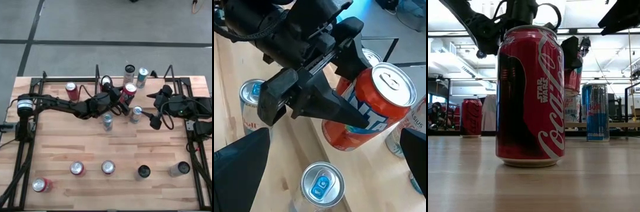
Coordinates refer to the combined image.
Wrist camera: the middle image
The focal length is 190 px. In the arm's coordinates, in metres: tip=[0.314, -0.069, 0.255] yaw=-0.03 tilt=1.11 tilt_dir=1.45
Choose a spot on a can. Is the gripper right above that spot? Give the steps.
Can: pixel (370, 109)
Going straight down, the gripper lands at: (307, 204)
Error right in the picture ~ 0.045 m
Error up in the picture ~ 0.062 m
Picture right, in the arm's axes = (cos(yaw), sin(yaw)) = (cos(-0.03), sin(-0.03)) = (1.000, -0.030)
Picture up, in the arm's axes = (-sin(yaw), cos(yaw)) = (0.030, 1.000)
Move = error right * picture right + error up * picture up = 0.045 * (1.000, -0.030) + 0.062 * (0.030, 1.000) = (0.047, 0.061) m
Goal = tip + move = (0.314, -0.069) + (0.047, 0.061) = (0.361, -0.008) m
Length of the move = sqrt(0.047**2 + 0.061**2) = 0.077 m
Lined up (within 0.02 m)? 0.077 >= 0.02, so no
